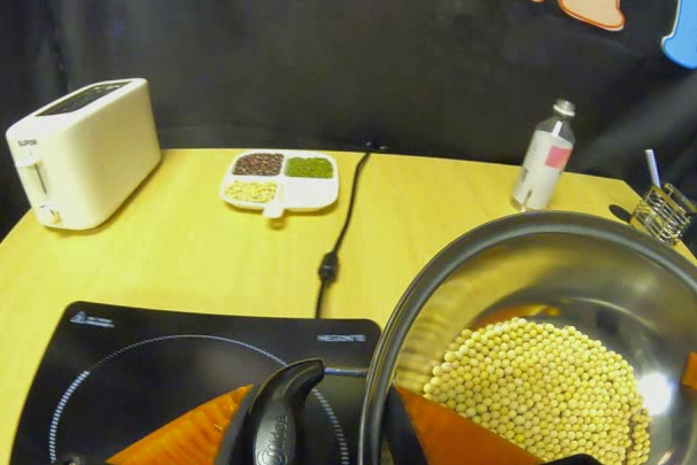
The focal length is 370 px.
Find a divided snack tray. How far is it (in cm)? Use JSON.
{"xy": [271, 192], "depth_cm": 46.5}
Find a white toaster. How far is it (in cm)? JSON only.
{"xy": [82, 142], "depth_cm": 33.6}
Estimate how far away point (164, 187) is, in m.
0.487
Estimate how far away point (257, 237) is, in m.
0.409
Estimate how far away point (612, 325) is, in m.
0.181
